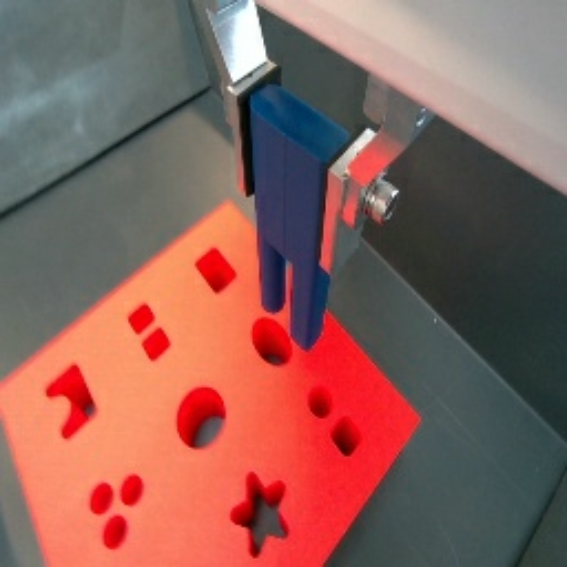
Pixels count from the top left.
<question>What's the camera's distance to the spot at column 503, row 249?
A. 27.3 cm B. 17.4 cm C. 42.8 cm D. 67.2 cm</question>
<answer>A. 27.3 cm</answer>
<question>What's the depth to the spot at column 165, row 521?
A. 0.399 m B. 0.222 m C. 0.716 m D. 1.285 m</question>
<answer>B. 0.222 m</answer>
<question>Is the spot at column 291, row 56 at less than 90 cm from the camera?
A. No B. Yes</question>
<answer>B. Yes</answer>
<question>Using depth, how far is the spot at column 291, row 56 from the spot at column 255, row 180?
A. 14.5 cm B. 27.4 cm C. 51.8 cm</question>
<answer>B. 27.4 cm</answer>
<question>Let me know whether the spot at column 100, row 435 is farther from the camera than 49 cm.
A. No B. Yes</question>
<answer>A. No</answer>
